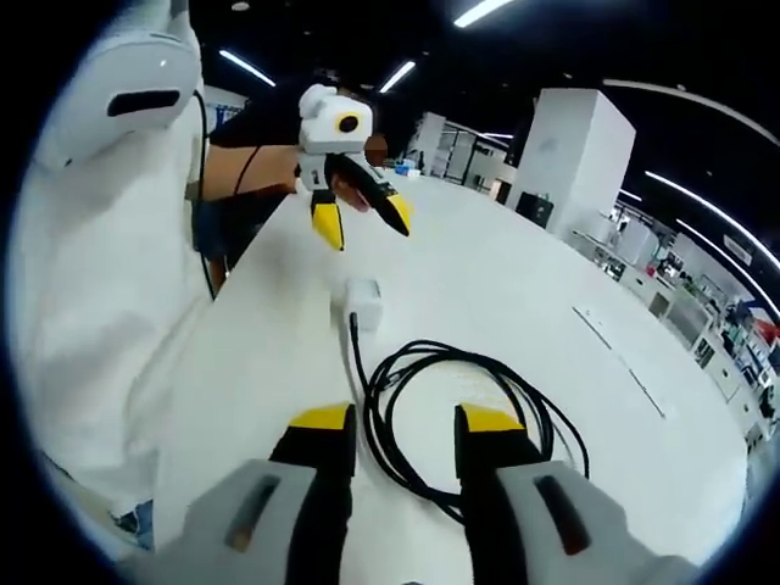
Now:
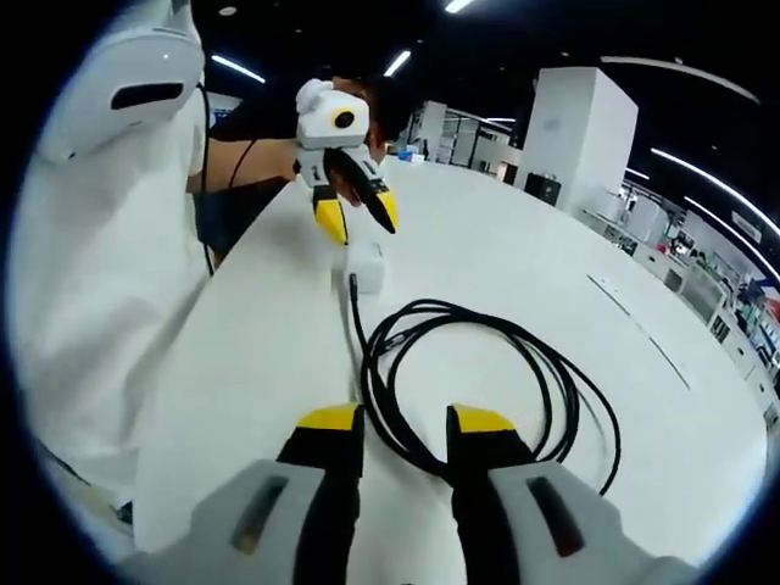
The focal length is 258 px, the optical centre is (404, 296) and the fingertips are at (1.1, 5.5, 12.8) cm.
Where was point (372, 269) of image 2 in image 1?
[371, 309]
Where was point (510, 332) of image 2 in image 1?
[496, 370]
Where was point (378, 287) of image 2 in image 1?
[376, 324]
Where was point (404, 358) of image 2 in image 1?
[400, 394]
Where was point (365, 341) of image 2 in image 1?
[366, 382]
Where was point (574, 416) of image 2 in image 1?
[548, 448]
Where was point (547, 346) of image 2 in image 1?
[528, 385]
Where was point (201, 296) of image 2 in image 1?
[203, 319]
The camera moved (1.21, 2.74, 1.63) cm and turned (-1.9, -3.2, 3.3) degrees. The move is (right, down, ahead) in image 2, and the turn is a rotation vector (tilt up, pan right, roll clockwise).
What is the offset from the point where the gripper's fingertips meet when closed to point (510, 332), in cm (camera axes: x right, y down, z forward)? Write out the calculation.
Match in image 1: (496, 370)
Lens distortion: too large to triangulate
Depth ≈ 21.7 cm
Right of the camera ≈ 9.5 cm
Down from the camera ≈ 3.2 cm
From the fingertips = (right, down, depth) − fingertips = (9.5, 3.2, 21.7) − (1.1, 5.5, 12.8) = (8.4, -2.3, 8.9) cm
Is that point where the fingertips would close? no
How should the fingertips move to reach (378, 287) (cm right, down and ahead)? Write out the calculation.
Match in image 1: (376, 324)
Lens distortion: small
Without the rotation = (376, 324) rotated by (1.9, 3.2, -3.3) degrees = (392, 316)
Parallax in y = 316 − 287 = 29 px
Pixels from centre = 316 − 296 = 20 px
Depth = (focal length × move down − pixels from centre × move ahead) ÷ parallax = (258 × 2.74 − 20 × 1.63) ÷ 29 = (706.92 − 32.6) ÷ 29 = 674.32 ÷ 29 = 23.3 cm
Right of the camera = (x − centre x) × depth ÷ focal length = (378 − 404) × 23.3 ÷ 258 = -2.3 cm
Down from the camera = (y − centre y) × depth ÷ focal length = (287 − 296) × 23.3 ÷ 258 = -0.8 cm
From the fingertips = (right, down, depth) − fingertips = (-2.3, -0.8, 23.3) − (1.1, 5.5, 12.8) = (-3.4, -6.3, 10.5) cm
Is that point where the fingertips would close? no
